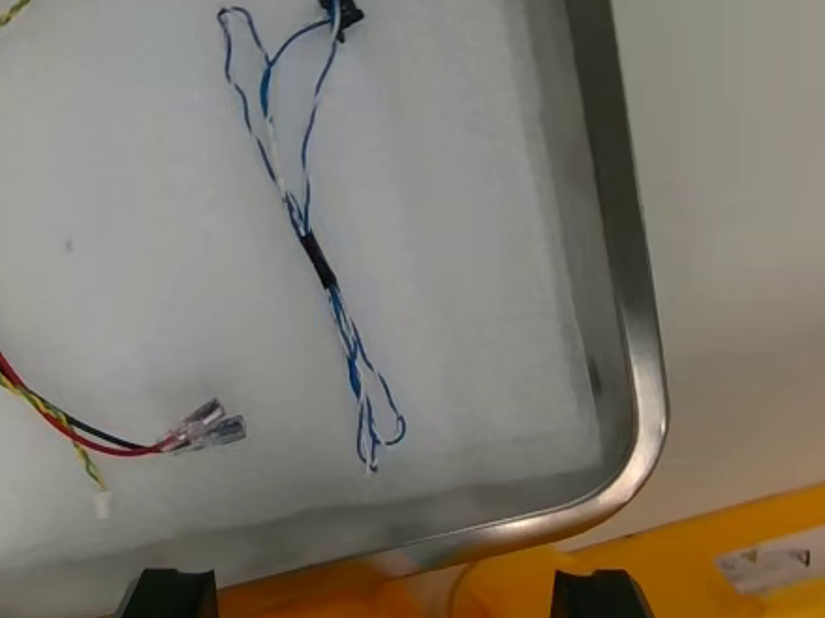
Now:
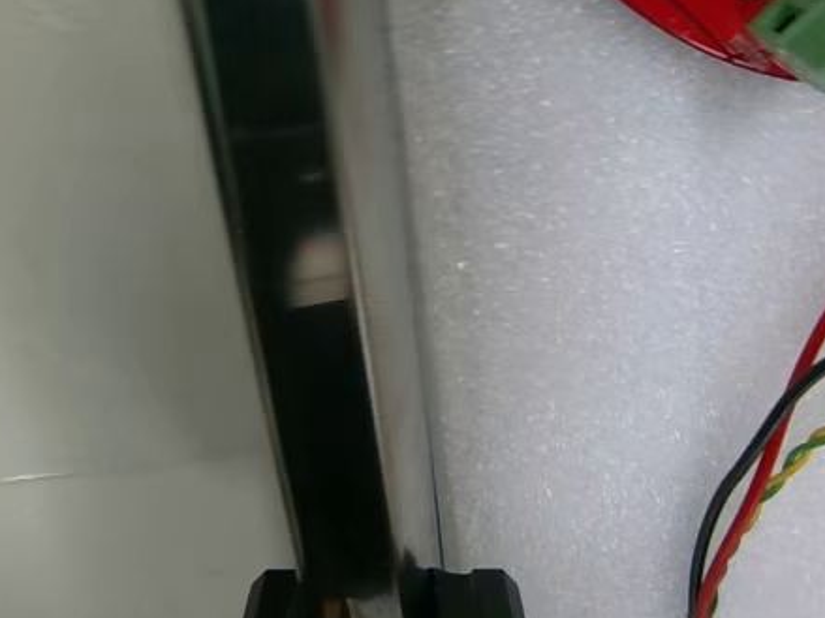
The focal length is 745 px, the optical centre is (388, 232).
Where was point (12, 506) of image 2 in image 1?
out of view
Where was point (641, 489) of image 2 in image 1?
out of view
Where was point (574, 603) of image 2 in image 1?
out of view
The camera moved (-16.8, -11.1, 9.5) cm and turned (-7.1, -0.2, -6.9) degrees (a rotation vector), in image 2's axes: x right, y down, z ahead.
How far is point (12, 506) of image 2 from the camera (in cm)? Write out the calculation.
Same point in image 1: out of view, so can't triangulate
Depth: about 11.6 cm
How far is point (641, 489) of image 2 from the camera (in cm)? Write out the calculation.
Same point in image 1: out of view, so can't triangulate
Depth: about 11.2 cm
